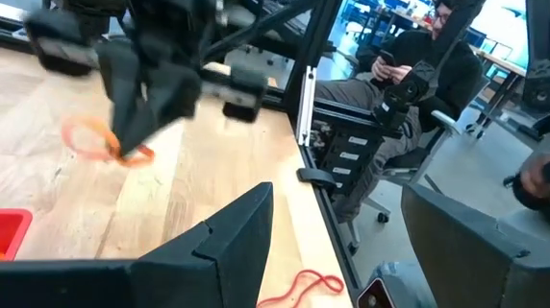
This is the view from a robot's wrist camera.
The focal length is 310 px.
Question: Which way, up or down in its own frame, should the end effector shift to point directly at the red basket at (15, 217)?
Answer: down

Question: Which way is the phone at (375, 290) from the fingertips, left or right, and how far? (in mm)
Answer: right by 49 mm

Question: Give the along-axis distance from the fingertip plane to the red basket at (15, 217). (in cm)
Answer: 7.4 cm

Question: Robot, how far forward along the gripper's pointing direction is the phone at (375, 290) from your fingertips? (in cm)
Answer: 12.1 cm

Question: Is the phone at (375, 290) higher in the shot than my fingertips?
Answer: no

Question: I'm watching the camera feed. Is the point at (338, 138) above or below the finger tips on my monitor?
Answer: above

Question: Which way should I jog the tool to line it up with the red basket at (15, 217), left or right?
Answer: left

